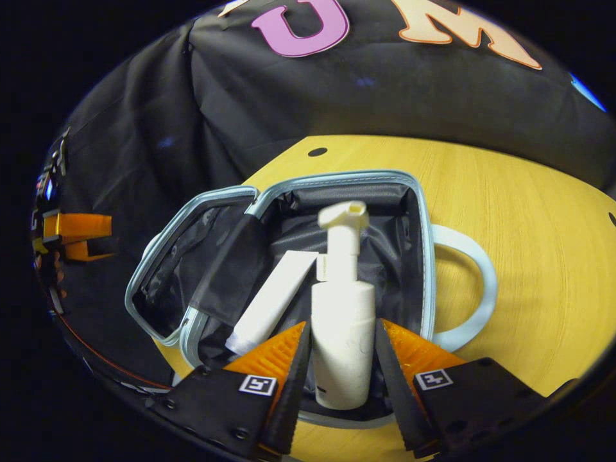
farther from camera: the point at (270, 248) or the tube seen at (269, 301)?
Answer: point at (270, 248)
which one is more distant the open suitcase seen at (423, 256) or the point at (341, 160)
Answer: point at (341, 160)
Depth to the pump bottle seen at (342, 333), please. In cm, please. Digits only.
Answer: 10.3
